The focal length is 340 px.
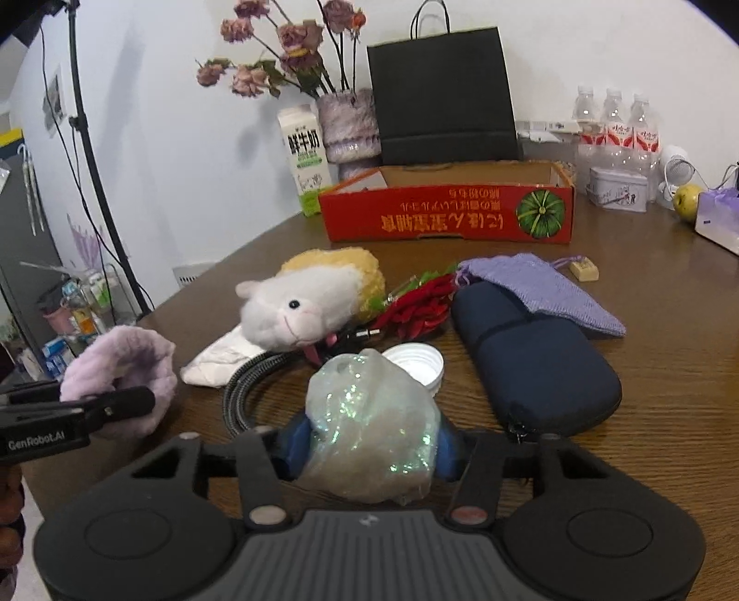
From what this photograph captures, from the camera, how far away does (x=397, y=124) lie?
1.793ft

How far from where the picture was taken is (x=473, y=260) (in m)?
0.295

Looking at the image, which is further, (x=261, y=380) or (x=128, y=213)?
(x=128, y=213)

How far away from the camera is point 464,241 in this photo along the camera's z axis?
39.0 cm

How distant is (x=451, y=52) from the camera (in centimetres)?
42.8

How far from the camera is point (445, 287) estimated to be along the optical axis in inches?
8.83

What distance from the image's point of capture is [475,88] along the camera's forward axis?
451 millimetres

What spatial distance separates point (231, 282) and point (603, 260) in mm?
455

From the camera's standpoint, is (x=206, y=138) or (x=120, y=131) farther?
(x=120, y=131)

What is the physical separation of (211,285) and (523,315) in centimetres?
40.3

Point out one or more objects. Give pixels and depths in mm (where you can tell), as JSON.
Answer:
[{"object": "red cardboard box", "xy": [448, 215], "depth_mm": 384}, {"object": "iridescent crumpled plastic wrap", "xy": [372, 426], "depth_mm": 111}, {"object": "lilac knitted pouch", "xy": [545, 287]}, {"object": "white-and-yellow plush toy", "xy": [314, 298], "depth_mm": 206}, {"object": "wooden table", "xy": [670, 370]}, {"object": "navy zip case", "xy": [536, 365], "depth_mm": 162}]

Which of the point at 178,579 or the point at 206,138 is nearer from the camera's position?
the point at 178,579

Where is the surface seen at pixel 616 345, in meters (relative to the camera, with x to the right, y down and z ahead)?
(0.173, 0.009, 0.196)

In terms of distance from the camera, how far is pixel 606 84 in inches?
16.23

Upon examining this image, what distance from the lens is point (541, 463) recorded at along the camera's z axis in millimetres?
73

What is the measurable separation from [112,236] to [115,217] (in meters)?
0.786

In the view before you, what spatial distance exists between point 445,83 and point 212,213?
81.1 cm

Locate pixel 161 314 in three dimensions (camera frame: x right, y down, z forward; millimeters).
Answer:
(-278, -24, 397)
